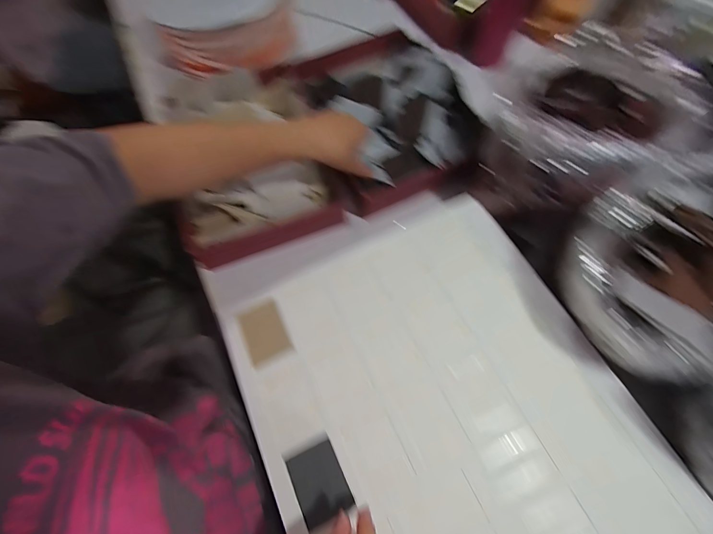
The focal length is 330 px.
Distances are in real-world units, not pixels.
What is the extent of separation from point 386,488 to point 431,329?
0.161 m

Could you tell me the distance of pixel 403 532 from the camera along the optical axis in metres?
0.300

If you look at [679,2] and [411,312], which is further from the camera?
[679,2]

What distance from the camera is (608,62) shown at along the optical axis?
14.32 inches

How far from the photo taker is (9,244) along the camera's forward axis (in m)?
0.220

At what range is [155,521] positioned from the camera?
224 mm

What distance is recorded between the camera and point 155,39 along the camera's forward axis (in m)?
0.592

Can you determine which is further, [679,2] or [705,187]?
[679,2]

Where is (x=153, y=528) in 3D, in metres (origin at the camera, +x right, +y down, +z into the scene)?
(-0.137, 0.177, 0.221)

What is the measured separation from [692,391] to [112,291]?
4.779 ft

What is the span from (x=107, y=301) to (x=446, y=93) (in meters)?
1.294

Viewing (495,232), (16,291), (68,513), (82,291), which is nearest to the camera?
(68,513)

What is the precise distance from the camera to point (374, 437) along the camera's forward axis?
0.338 m

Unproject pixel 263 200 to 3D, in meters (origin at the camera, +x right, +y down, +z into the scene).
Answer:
(-0.123, -0.088, 0.434)

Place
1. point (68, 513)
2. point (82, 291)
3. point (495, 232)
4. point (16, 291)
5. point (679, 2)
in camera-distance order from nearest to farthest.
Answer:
1. point (68, 513)
2. point (16, 291)
3. point (495, 232)
4. point (679, 2)
5. point (82, 291)

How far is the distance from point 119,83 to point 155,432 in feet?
3.659

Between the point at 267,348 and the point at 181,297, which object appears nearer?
the point at 267,348

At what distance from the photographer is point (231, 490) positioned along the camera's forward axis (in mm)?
319

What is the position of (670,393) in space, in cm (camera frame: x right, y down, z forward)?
(29.8, 12.0, 31.0)

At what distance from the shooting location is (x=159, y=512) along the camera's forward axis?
9.01 inches

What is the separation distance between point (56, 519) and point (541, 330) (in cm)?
41.2

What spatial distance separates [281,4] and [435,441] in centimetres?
65.6

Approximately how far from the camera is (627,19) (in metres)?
0.482
